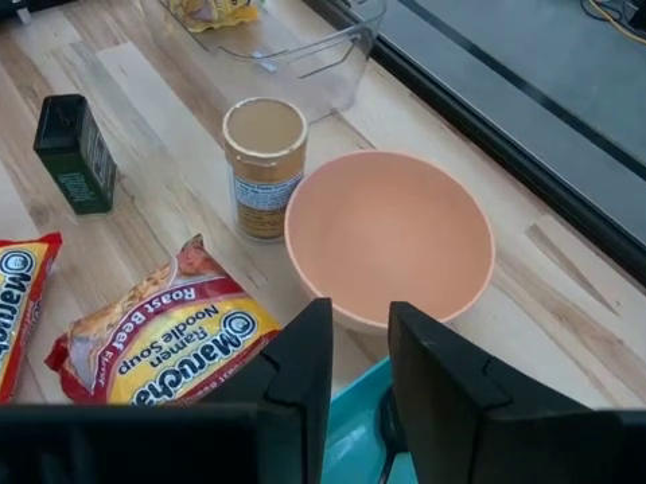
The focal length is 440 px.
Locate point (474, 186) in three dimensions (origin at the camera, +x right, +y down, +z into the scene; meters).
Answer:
(0.152, -0.056, 0.438)

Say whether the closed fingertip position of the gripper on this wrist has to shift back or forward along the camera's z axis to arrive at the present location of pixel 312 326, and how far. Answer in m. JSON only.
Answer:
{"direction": "back", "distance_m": 0.023}

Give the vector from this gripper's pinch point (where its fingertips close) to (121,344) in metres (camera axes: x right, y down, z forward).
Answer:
(-0.135, 0.045, 0.160)

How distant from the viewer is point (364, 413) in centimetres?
30.1

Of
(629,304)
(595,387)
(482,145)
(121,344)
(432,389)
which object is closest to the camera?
(432,389)

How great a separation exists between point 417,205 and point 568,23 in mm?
2546

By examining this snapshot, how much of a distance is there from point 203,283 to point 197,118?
221 mm

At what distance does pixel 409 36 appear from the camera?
2100mm

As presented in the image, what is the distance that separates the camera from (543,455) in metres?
0.04

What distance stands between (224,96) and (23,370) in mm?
316

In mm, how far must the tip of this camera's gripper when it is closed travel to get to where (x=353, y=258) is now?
257

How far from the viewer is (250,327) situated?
28.6cm

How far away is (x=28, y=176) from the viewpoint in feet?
1.28

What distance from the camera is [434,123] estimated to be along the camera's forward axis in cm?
48.2

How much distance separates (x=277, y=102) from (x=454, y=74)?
6.194 feet

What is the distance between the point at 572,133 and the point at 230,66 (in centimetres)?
177.8

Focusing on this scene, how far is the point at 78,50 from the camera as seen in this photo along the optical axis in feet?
1.60

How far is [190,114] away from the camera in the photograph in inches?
17.77

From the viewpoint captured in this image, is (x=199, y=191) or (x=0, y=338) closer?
(x=0, y=338)

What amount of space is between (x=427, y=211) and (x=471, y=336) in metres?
0.11

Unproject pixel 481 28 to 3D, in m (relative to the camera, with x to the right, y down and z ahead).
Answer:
(0.795, -1.073, 2.191)

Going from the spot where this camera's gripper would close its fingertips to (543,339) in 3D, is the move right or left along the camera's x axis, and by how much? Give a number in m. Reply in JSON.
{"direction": "right", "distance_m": 0.170}

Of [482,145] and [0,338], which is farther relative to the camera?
[482,145]

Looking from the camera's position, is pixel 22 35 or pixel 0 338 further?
pixel 22 35

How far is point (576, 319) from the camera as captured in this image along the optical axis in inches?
14.57

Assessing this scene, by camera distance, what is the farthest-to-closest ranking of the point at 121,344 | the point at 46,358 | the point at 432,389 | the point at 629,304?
the point at 629,304 → the point at 46,358 → the point at 121,344 → the point at 432,389

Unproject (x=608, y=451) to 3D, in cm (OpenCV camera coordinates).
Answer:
(2.4, 1.8, 3.6)
